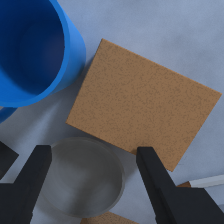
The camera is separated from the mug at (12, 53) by 6.6 in.
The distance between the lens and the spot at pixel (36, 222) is 9.2 in.
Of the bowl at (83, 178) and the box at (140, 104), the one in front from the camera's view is the box.
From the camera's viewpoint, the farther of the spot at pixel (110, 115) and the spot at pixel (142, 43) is the spot at pixel (142, 43).
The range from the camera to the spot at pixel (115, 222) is 8.6 in.
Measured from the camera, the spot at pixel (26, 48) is 7.2 in away.
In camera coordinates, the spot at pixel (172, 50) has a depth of 7.6 in.
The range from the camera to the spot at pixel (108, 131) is 6.1 in.
